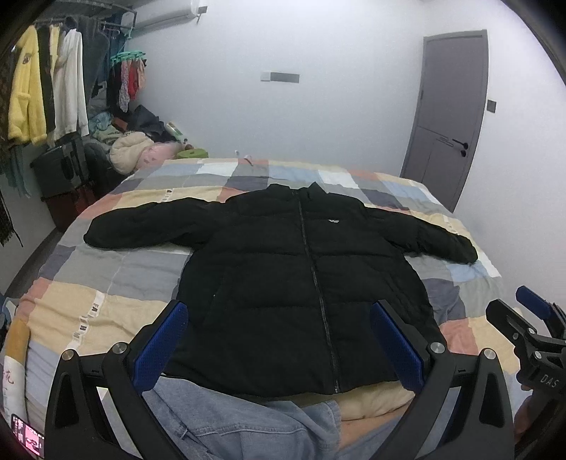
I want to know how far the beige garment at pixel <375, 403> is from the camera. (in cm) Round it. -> ~27 centimetres
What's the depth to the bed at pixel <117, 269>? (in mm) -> ~460 millimetres
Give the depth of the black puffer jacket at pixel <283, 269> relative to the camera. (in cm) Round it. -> ~47 centimetres
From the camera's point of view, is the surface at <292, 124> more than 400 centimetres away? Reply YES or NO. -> NO
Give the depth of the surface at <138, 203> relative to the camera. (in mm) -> ~721 millimetres
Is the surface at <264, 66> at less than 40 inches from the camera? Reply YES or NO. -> NO
